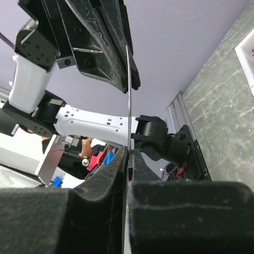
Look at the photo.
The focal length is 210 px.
Quick one: depth of the spot at (110, 55)?
(A) 14.7 centimeters
(B) 8.2 centimeters
(A)
Tell me how far into the scene the spot at (45, 67) sits, measured from the camera.
(A) 52.5 centimeters
(B) 33.1 centimeters
(B)
distance from camera to the spot at (28, 103)?
(A) 87.7 centimeters
(B) 44.5 centimeters
(B)
The spot at (64, 227) is how far from the camera?
(A) 3.1 centimeters
(B) 5.6 centimeters
(A)
Can you tell me which is farther away, the spot at (199, 153) or the spot at (151, 57)?
(A) the spot at (151, 57)
(B) the spot at (199, 153)
(A)
Tell me the distance from the viewpoint to the spot at (90, 74).
(A) 19.4 centimeters
(B) 37.4 centimeters
(A)
Please give distance of the spot at (28, 103) from the spot at (45, 67).
(A) 27.8 centimeters
(B) 14.6 centimeters
(C) 7.7 centimeters
(D) 52.8 centimeters
(B)
